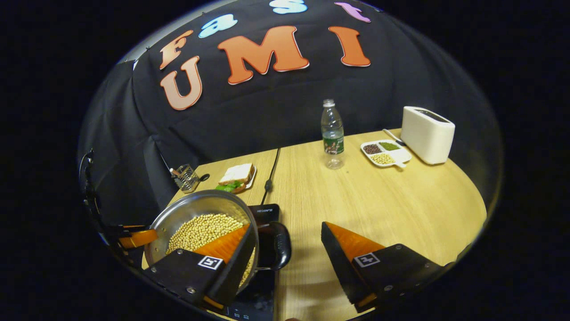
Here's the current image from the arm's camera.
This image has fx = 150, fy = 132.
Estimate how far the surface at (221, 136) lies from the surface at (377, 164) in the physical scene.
About 28.1 inches, straight-line.
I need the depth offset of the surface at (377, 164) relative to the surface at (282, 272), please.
by 6.7 inches
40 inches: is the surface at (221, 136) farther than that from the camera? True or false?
false
